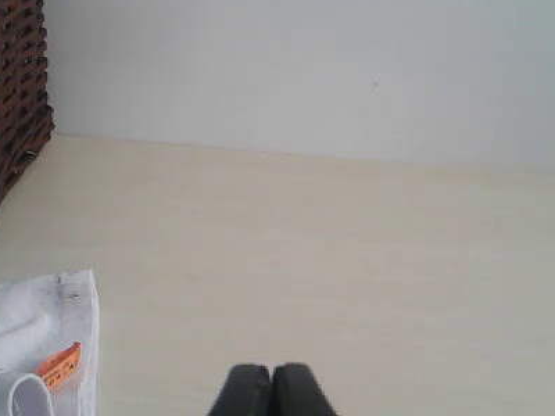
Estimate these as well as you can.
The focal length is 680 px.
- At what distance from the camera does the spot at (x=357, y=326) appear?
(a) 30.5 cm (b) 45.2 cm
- (b) 45.2 cm
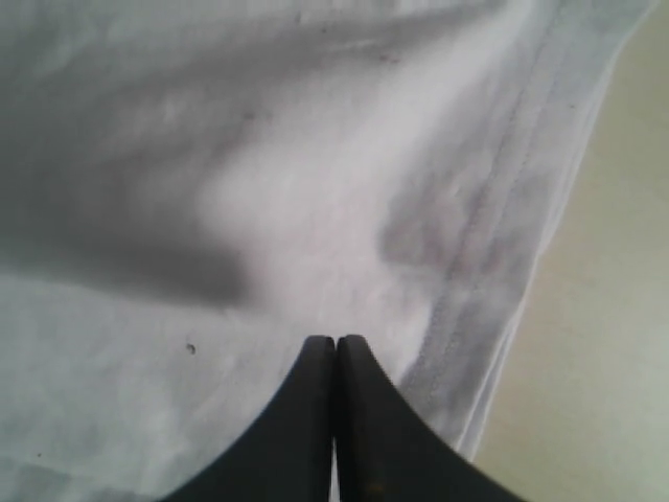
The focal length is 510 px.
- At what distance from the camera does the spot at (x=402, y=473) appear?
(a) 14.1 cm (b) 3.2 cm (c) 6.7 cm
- (c) 6.7 cm
